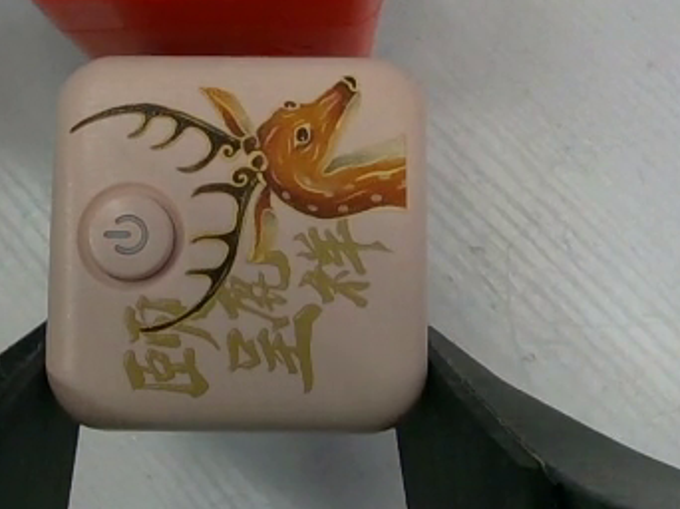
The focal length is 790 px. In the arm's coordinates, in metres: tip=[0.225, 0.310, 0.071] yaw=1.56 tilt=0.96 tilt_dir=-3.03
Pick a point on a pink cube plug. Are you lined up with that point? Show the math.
Pink cube plug: pixel (235, 241)
Where the gripper would land, going straight down: (239, 337)
Gap right in the image ≈ 0.007 m
Gap up in the image ≈ 0.015 m
Image right, in the arm's axes = (cos(yaw), sin(yaw)) = (cos(1.56), sin(1.56)) = (0.011, 1.000)
Image up, in the arm's axes = (-sin(yaw), cos(yaw)) = (-1.000, 0.011)
Move = gap right × image right + gap up × image up = 0.007 × (0.011, 1.000) + 0.015 × (-1.000, 0.011) = (-0.015, 0.007) m
Goal = tip + move = (0.225, 0.310) + (-0.015, 0.007) = (0.210, 0.317) m
Distance to move = √((-0.015)² + 0.007²) = 0.017 m
Lined up (within 0.02 m)? 0.017 < 0.02, so yes
